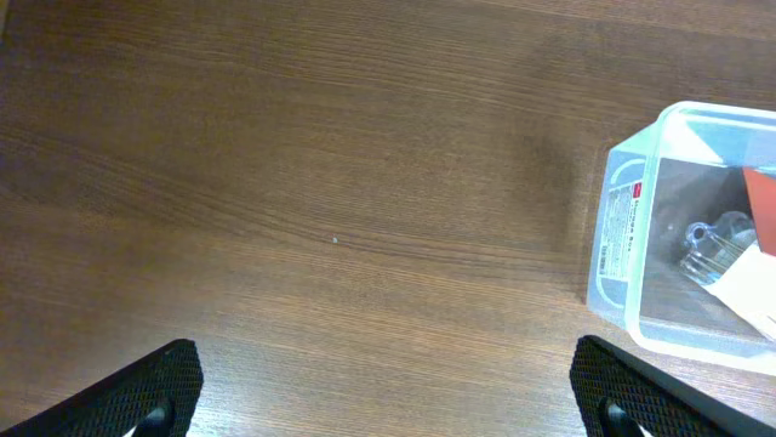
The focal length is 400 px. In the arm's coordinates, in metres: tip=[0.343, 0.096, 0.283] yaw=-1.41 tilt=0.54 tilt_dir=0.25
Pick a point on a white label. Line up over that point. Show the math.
White label: pixel (623, 198)
Going straight down, the gripper lands at: (403, 278)
Gap right in the image ≈ 0.182 m
Gap up in the image ≈ 0.072 m
Image right, in the arm's axes = (cos(yaw), sin(yaw)) = (cos(-1.41), sin(-1.41)) = (0.160, -0.987)
Image up, in the arm's axes = (-sin(yaw), cos(yaw)) = (0.987, 0.160)
Move = gap right × image right + gap up × image up = 0.182 × (0.160, -0.987) + 0.072 × (0.987, 0.160) = (0.100, -0.168) m
Goal = tip + move = (0.343, 0.096) + (0.100, -0.168) = (0.443, -0.072) m
Length of the move = √(0.100² + (-0.168)²) = 0.196 m
Already lined up (within 0.02 m)? 0.196 ≥ 0.02, so no
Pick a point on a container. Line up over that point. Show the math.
Container: pixel (674, 186)
Going straight down, the gripper lands at: (403, 278)
Gap right in the image ≈ 0.263 m
Gap up in the image ≈ 0.093 m
Image right, in the arm's axes = (cos(yaw), sin(yaw)) = (cos(-1.41), sin(-1.41)) = (0.160, -0.987)
Image up, in the arm's axes = (-sin(yaw), cos(yaw)) = (0.987, 0.160)
Move = gap right × image right + gap up × image up = 0.263 × (0.160, -0.987) + 0.093 × (0.987, 0.160) = (0.134, -0.245) m
Goal = tip + move = (0.343, 0.096) + (0.134, -0.245) = (0.477, -0.149) m
Length of the move = √(0.134² + (-0.245)²) = 0.279 m
Already lined up (within 0.02 m)? 0.279 ≥ 0.02, so no
